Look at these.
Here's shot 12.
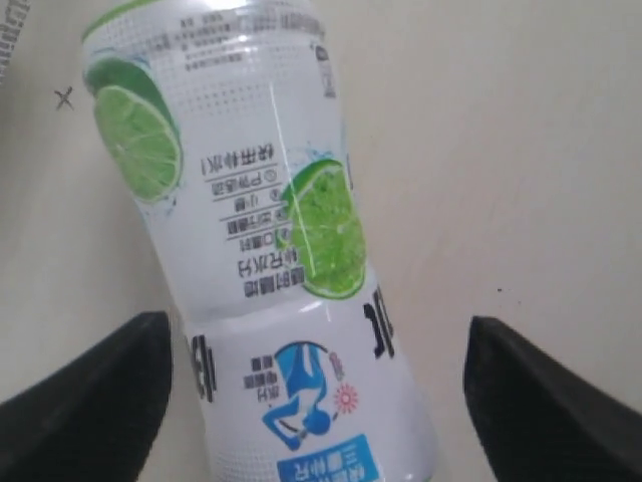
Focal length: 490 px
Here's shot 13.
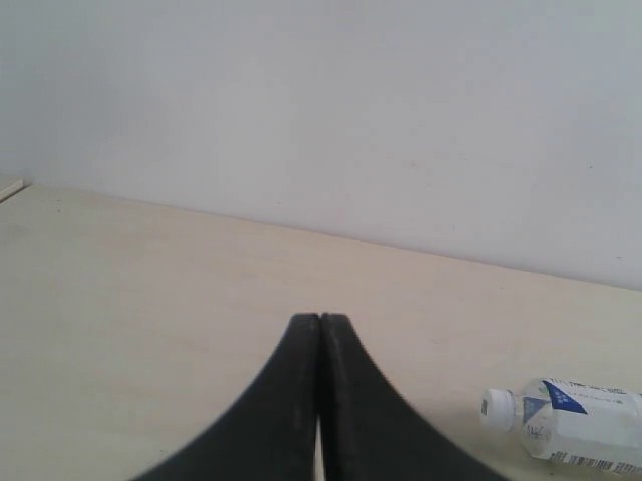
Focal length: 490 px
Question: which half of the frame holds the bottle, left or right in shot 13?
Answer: right

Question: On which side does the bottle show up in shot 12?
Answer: left

